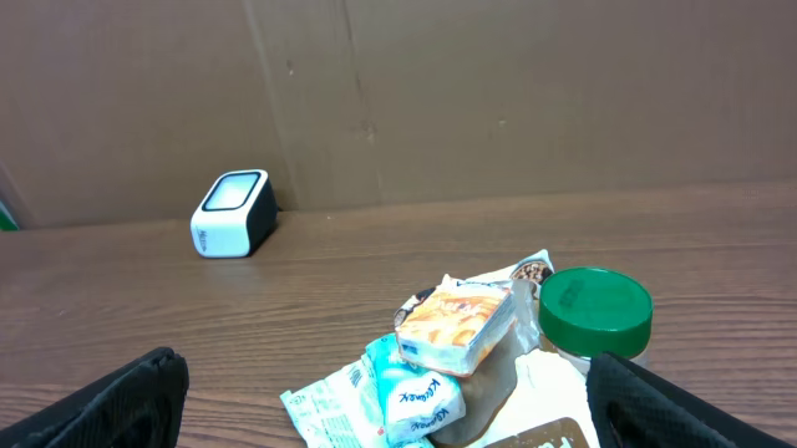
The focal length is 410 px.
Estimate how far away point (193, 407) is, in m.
0.330
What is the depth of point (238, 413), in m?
0.317
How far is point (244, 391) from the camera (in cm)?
33.8
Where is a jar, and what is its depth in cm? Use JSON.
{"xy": [595, 303], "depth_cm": 24.7}
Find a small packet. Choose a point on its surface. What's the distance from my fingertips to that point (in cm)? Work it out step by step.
Where the fingertips would meet: at (394, 370), depth ≈ 9.5 cm
Small packet: at (421, 403), depth ≈ 23.2 cm
Forward = object depth - fingertip depth = 23.2 - 9.5 = 13.7 cm
Right of the fingertips ≈ 1.5 cm
Down from the fingertips ≈ 7.0 cm
Total distance = √(forward² + right² + down²) = √(13.7² + 1.5² + 7.0²) = 15.5 cm
